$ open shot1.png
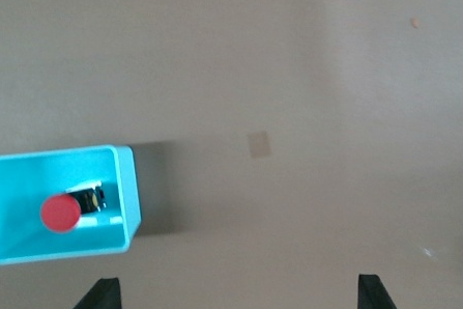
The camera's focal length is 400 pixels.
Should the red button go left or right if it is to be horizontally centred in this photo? right
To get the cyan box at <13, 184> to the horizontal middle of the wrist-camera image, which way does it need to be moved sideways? right
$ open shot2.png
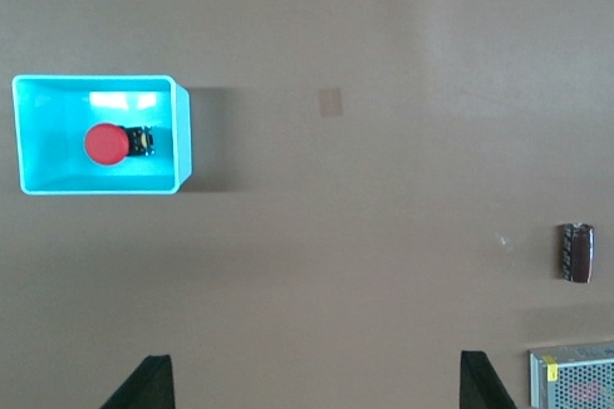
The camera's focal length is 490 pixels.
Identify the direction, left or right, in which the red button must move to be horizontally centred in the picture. right
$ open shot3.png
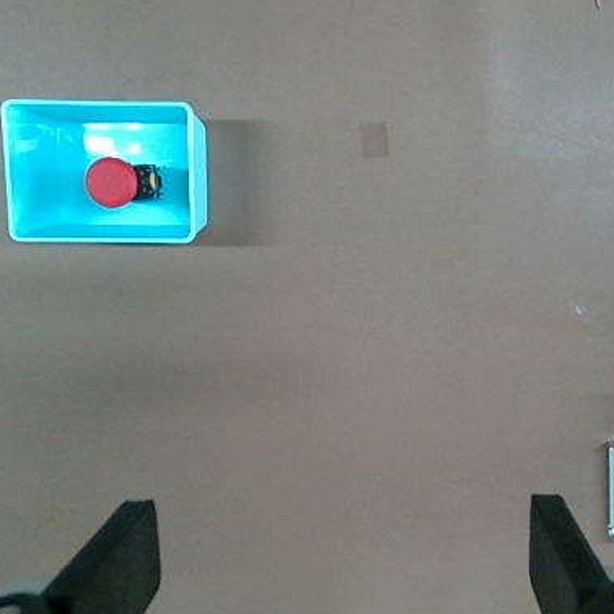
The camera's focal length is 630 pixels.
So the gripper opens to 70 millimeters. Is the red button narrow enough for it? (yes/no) yes
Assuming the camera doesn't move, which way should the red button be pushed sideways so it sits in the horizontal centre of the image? right
